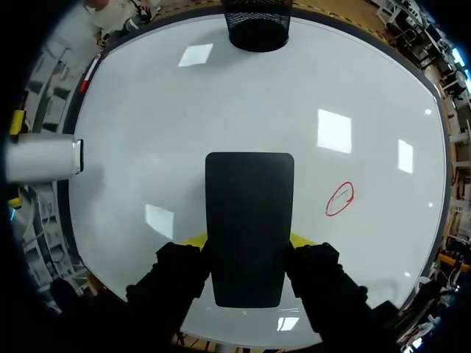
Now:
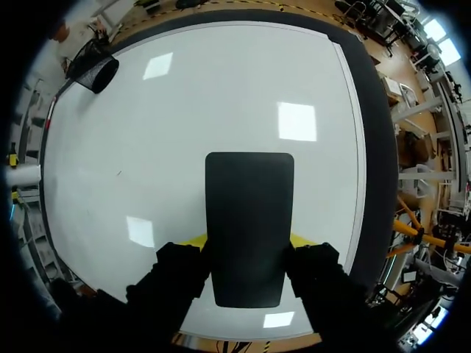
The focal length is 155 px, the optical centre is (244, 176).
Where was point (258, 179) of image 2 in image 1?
moved
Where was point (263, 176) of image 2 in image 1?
moved
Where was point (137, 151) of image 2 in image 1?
[371, 171]
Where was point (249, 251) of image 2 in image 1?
moved
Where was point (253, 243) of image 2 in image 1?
moved
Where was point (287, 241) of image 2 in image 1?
on the gripper
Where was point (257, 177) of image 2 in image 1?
moved
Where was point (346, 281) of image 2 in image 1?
on the gripper
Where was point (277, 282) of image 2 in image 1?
on the gripper
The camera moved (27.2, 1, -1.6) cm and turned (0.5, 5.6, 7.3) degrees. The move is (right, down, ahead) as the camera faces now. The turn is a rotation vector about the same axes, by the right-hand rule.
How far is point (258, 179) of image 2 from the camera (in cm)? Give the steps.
Same point in image 1: it moved, so can't triangulate
Estimated depth ≈ 8.2 cm
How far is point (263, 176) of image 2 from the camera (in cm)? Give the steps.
Same point in image 1: it moved, so can't triangulate
Estimated depth ≈ 8.2 cm
